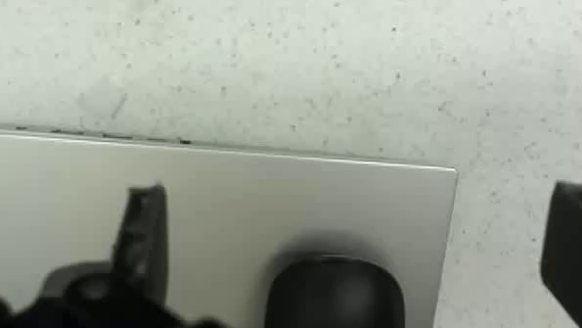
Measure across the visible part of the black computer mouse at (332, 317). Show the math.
True size ≈ 6.2 cm
Endpoints: (264, 317), (404, 317)
Size in the image = 404 - 264 = 140 px
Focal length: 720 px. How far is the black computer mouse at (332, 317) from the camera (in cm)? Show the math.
Depth = focal length × true size / size in the image = 720 × 6.2 / 140 = 31.9 cm
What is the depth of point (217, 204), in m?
0.339
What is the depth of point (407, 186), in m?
0.331
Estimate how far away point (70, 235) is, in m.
0.348
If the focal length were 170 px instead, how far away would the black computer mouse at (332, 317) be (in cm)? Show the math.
Depth = focal length × true size / size in the image = 170 × 6.2 / 140 = 7.5 cm
